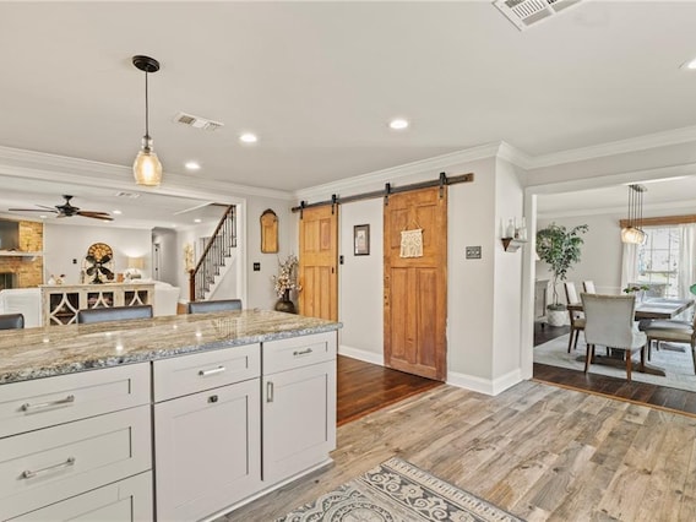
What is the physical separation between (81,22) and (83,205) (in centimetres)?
742

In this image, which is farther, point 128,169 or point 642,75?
point 128,169

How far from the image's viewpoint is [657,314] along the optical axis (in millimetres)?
4507

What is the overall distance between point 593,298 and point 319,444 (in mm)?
3774

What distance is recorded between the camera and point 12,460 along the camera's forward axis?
4.31 feet

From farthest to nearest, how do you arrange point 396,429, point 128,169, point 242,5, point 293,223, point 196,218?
point 196,218 > point 293,223 > point 128,169 > point 396,429 > point 242,5

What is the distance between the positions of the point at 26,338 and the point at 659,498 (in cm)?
358

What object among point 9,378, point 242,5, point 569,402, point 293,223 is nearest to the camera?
point 9,378

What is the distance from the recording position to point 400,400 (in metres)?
3.57

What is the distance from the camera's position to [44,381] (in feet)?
4.51

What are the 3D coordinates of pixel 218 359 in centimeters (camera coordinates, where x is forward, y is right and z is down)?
(186, -67, 51)

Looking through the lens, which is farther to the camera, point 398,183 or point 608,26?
point 398,183

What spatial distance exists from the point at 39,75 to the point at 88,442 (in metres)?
2.12

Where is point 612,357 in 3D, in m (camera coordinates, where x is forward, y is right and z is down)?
(5.11, 3.53, 1.29)

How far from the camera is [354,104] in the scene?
2.65 metres

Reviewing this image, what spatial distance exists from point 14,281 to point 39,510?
406 inches

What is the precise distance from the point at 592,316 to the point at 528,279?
3.33 ft

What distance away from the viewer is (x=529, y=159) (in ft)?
13.4

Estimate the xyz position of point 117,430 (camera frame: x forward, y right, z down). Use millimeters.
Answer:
(1535, -991, 727)

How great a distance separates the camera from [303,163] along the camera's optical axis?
4.19 metres

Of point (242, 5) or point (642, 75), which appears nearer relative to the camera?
point (242, 5)

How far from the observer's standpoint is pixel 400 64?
6.93ft

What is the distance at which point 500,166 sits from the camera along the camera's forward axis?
3.75m
